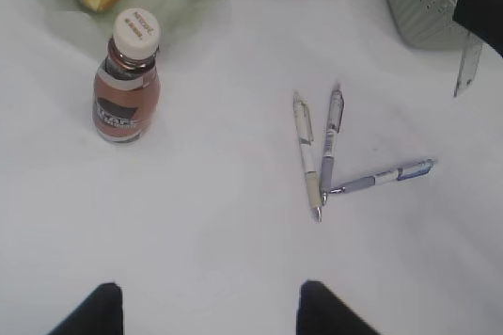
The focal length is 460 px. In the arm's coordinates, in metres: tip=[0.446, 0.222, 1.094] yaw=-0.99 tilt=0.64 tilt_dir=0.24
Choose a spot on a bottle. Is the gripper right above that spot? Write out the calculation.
Bottle: pixel (125, 84)
Going straight down, the gripper lands at: (119, 305)
Offset right in the picture: about -0.013 m
Offset up in the picture: about 0.169 m
Picture right, in the arm's axes = (cos(yaw), sin(yaw)) = (cos(-0.99), sin(-0.99)) = (0.549, -0.836)
Picture up, in the arm's axes = (-sin(yaw), cos(yaw)) = (0.836, 0.549)
Move = offset right * picture right + offset up * picture up = -0.013 * (0.549, -0.836) + 0.169 * (0.836, 0.549) = (0.134, 0.104) m
Target = tip + move = (0.446, 0.222) + (0.134, 0.104) = (0.580, 0.326) m
Distance to move = sqrt(0.134^2 + 0.104^2) = 0.170 m
Lined up (within 0.02 m)? 0.170 >= 0.02, so no
